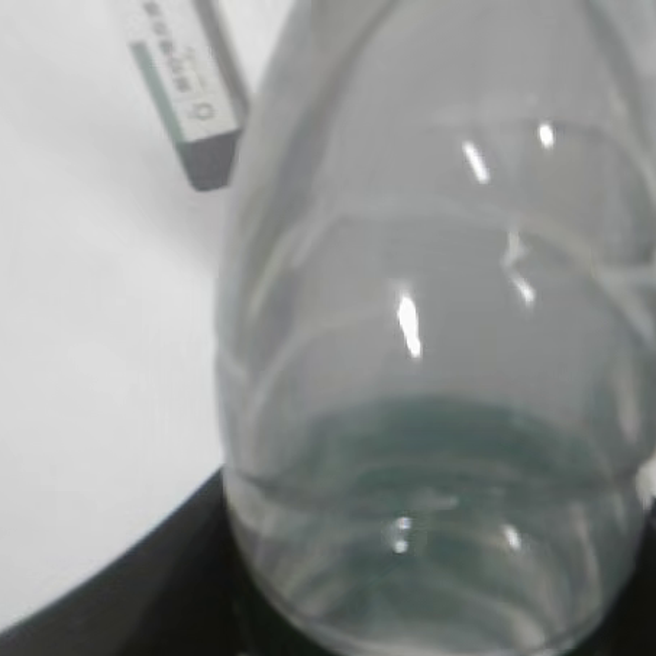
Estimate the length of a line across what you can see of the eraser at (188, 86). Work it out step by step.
Physical span ~ 2.1 cm
Edges: (152, 99), (237, 69)
Span in pixels = sqrt((237 - 152)**2 + (99 - 69)**2) = 90 px
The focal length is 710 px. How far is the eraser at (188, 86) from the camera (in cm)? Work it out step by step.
Distance = focal length * physical span / span in pixels = 710 * 2.1 / 90 = 16.6 cm
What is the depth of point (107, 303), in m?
0.182
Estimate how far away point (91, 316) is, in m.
0.184
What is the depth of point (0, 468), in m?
0.212
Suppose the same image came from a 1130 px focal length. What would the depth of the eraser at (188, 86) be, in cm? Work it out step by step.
Distance = focal length * physical span / span in pixels = 1130 * 2.1 / 90 = 26.4 cm
